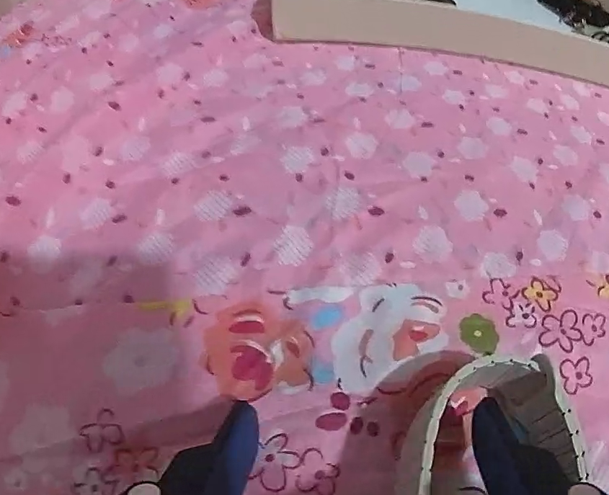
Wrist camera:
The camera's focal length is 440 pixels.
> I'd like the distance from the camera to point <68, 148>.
about 175 millimetres
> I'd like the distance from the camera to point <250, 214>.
about 174 millimetres
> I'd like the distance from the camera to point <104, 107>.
about 187 millimetres
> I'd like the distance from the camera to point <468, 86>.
about 234 millimetres
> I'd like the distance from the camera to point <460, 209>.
about 175 millimetres
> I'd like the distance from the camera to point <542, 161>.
about 196 millimetres
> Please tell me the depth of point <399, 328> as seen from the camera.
about 142 millimetres
